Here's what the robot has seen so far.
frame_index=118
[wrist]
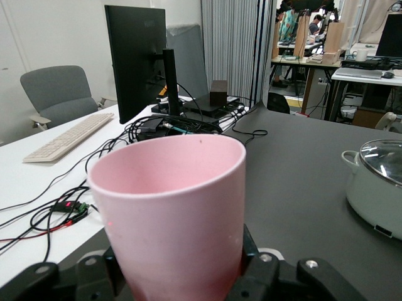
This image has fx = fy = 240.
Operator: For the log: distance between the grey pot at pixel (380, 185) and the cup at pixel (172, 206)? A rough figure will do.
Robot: 22 inches
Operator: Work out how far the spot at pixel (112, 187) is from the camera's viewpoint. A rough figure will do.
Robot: 4 inches
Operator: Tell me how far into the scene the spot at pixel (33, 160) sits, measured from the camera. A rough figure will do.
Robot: 33 inches
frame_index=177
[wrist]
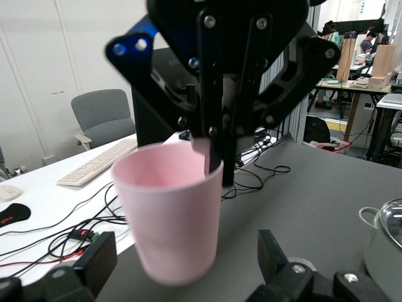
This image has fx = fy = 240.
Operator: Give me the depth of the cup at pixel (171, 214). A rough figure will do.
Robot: 6 inches
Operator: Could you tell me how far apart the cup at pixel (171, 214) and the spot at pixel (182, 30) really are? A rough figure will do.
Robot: 4 inches
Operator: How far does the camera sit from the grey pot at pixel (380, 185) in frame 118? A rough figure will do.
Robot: 20 inches
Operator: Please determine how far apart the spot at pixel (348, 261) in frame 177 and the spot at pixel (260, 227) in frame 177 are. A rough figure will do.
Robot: 9 inches
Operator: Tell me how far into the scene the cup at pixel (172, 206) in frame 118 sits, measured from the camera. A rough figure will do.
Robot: 3 inches
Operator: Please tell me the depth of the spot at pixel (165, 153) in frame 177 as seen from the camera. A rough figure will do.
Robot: 9 inches
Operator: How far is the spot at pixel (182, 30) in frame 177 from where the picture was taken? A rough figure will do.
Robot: 5 inches
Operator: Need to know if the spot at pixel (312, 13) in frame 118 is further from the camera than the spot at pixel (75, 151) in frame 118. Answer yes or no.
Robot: Yes
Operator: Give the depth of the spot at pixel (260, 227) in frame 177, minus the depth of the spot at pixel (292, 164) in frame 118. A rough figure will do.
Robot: -4 inches
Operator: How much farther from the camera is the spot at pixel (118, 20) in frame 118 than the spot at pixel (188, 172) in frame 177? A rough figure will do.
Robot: 16 inches
